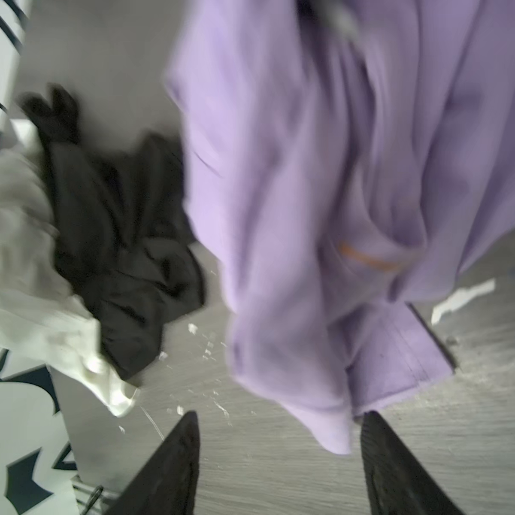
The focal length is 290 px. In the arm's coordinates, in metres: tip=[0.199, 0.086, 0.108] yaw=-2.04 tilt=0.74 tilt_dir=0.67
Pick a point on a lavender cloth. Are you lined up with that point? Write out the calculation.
Lavender cloth: pixel (431, 149)
Spot straight below the gripper: (385, 327)
Error right in the picture ≈ 0.025 m
Error up in the picture ≈ 0.085 m
Picture right, in the arm's axes = (cos(yaw), sin(yaw)) = (cos(-2.04), sin(-2.04)) = (-0.452, -0.892)
Picture up, in the arm's axes = (-sin(yaw), cos(yaw)) = (0.892, -0.452)
Move = error right · picture right + error up · picture up = 0.025 · (-0.452, -0.892) + 0.085 · (0.892, -0.452) = (0.065, -0.061) m
Goal = tip + move = (0.199, 0.086) + (0.065, -0.061) = (0.264, 0.025) m
Length of the move = √(0.065² + (-0.061)²) = 0.089 m
Lined up (within 0.02 m)? 0.089 ≥ 0.02, so no
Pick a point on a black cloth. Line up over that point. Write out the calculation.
Black cloth: pixel (125, 260)
Spot straight below the gripper: (385, 327)
Error right in the picture ≈ -0.255 m
Error up in the picture ≈ 0.013 m
Picture right, in the arm's axes = (cos(yaw), sin(yaw)) = (cos(-2.04), sin(-2.04)) = (-0.452, -0.892)
Picture up, in the arm's axes = (-sin(yaw), cos(yaw)) = (0.892, -0.452)
Move = error right · picture right + error up · picture up = -0.255 · (-0.452, -0.892) + 0.013 · (0.892, -0.452) = (0.127, 0.222) m
Goal = tip + move = (0.199, 0.086) + (0.127, 0.222) = (0.326, 0.308) m
Length of the move = √(0.127² + 0.222²) = 0.256 m
Lined up before the move (within 0.02 m)? 0.256 ≥ 0.02, so no
